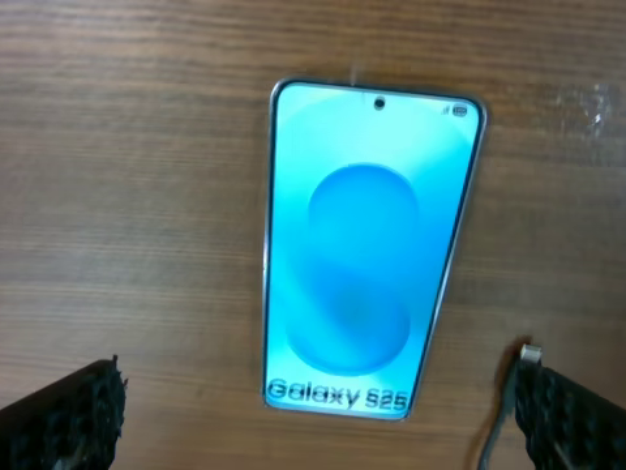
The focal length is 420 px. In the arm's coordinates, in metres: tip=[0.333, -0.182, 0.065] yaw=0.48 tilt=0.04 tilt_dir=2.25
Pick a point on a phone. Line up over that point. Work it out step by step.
Phone: pixel (374, 145)
Where the gripper would land: (327, 251)
Gap right in the image ≈ 0.015 m
Gap up in the image ≈ 0.040 m
Image right, in the arm's axes = (cos(yaw), sin(yaw)) = (cos(0.48), sin(0.48)) = (0.887, 0.462)
Image up, in the arm's axes = (-sin(yaw), cos(yaw)) = (-0.462, 0.887)
Move = gap right × image right + gap up × image up = 0.015 × (0.887, 0.462) + 0.040 × (-0.462, 0.887) = (-0.005, 0.042) m
Target = tip + move = (0.333, -0.182) + (-0.005, 0.042) = (0.328, -0.140) m
Length of the move = √((-0.005)² + 0.042²) = 0.042 m
Lined up already (within 0.02 m)? 0.042 ≥ 0.02, so no
